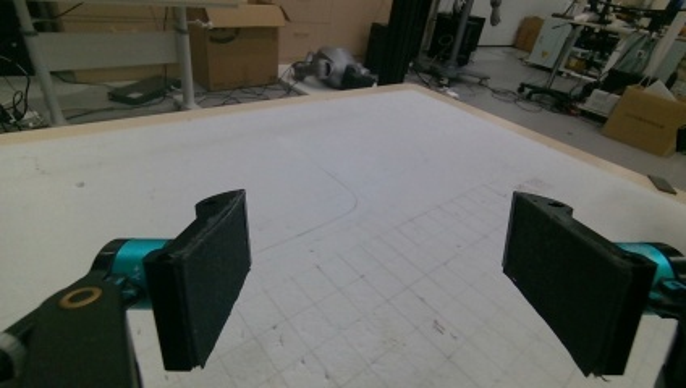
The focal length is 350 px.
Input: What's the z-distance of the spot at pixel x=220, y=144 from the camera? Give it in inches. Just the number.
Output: 14.2
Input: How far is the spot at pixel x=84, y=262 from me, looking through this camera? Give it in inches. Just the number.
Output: 8.3
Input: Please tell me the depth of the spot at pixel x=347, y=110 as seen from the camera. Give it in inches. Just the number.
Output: 19.5
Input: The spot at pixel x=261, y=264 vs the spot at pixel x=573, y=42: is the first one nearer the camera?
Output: yes
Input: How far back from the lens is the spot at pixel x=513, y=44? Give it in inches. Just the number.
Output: 217.5
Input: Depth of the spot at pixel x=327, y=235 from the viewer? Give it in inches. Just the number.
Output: 10.5
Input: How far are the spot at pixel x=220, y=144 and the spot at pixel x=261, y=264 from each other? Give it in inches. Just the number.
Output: 7.0
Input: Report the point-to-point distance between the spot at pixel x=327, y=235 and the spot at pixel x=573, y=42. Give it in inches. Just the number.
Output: 159.2
